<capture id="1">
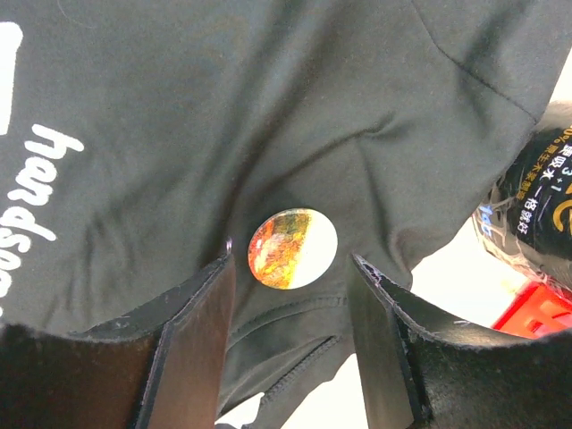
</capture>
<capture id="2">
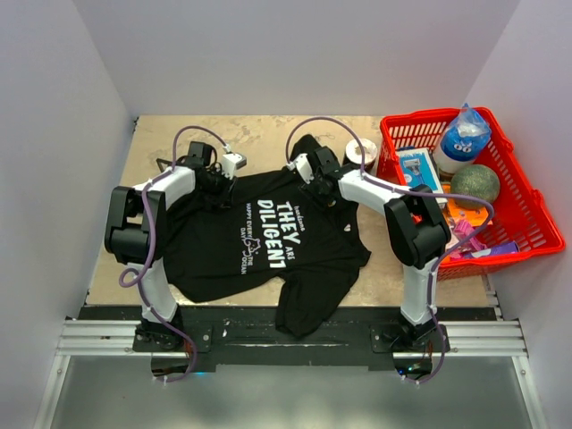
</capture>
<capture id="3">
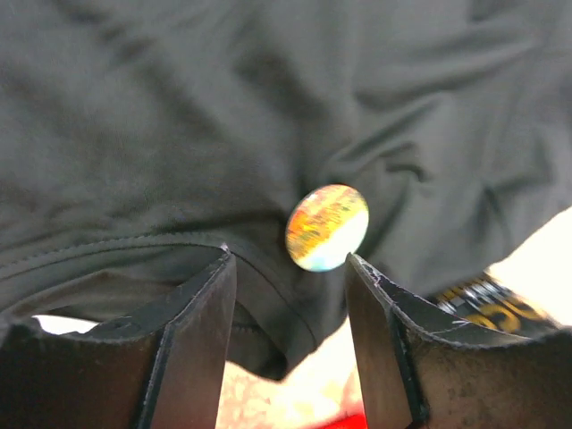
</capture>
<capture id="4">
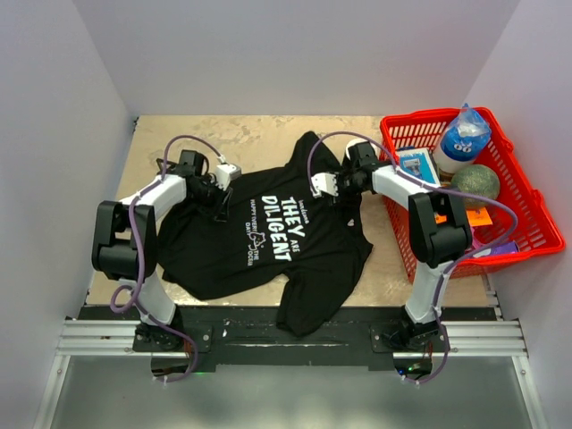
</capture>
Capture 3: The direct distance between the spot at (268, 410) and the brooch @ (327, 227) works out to 0.13 m.
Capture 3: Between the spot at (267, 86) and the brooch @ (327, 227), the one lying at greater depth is the brooch @ (327, 227).
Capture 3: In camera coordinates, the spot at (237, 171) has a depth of 0.14 m.
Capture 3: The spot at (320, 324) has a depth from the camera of 0.18 m.
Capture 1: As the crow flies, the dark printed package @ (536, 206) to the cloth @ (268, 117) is 0.13 m.
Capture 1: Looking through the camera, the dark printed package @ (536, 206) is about 0.16 m away.
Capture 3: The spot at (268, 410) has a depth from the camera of 0.21 m.
